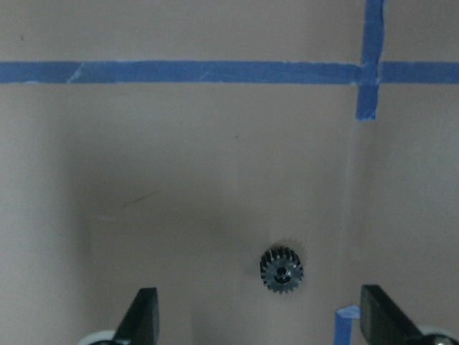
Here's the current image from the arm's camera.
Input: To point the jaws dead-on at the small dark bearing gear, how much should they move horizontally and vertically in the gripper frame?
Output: 0.013 meters to the right and 0.007 meters up
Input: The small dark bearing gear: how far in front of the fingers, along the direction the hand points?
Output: About 0.011 meters
